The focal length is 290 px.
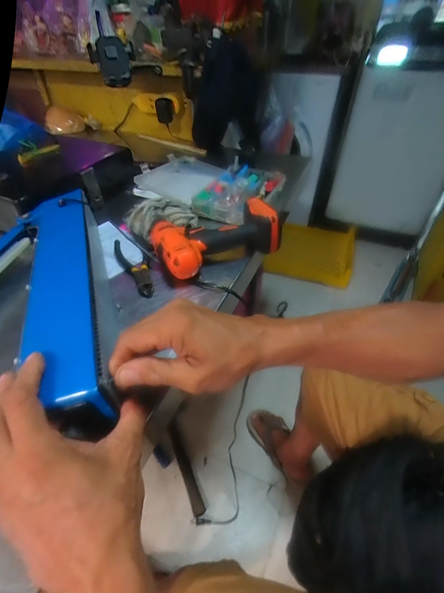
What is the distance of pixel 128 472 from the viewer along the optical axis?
203 millimetres

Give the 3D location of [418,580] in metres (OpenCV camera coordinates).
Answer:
(0.184, 0.266, 0.274)

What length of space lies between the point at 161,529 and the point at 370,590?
67.4 cm

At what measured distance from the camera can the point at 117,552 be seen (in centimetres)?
17.3

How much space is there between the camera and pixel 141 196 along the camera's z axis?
628 millimetres

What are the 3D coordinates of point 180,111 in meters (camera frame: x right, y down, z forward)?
(-0.121, -0.536, 0.850)

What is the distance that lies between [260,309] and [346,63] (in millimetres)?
1317

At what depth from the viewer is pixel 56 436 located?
196mm

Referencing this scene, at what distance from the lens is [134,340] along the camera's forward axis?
0.221 meters

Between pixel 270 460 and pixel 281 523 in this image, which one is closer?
pixel 281 523

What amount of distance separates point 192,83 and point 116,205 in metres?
0.394

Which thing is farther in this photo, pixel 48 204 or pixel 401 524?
pixel 48 204

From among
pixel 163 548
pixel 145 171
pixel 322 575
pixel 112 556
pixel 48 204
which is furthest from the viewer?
pixel 163 548

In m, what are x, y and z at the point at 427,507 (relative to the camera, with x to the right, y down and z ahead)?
(0.228, 0.235, 0.326)

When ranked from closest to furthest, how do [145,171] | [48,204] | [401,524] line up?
[401,524] < [48,204] < [145,171]

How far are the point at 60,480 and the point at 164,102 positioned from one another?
904mm

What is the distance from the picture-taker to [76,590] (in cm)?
16.2

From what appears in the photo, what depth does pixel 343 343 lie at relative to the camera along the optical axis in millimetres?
272

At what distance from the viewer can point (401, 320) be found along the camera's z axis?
29.5 cm

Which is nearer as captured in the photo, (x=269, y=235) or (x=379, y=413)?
(x=269, y=235)

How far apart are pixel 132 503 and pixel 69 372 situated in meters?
0.102

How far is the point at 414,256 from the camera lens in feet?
4.951

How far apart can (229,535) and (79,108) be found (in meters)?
1.386
